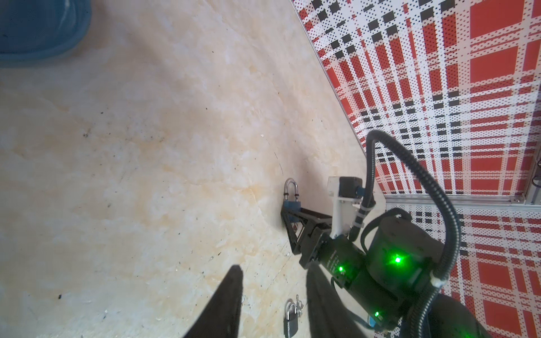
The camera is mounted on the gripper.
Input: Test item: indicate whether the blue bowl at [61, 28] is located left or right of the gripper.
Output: Left.
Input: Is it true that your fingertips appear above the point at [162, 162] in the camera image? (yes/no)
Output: No.
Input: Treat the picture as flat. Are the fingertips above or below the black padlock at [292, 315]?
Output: Above.
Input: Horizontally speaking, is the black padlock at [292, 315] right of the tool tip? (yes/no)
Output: Yes.
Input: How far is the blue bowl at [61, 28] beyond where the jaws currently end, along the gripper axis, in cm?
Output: 11.9cm.
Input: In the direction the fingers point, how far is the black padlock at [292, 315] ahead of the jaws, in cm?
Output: 14.8cm.
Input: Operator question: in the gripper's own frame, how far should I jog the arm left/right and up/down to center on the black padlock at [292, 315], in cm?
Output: Right 3.7cm, down 31.6cm.
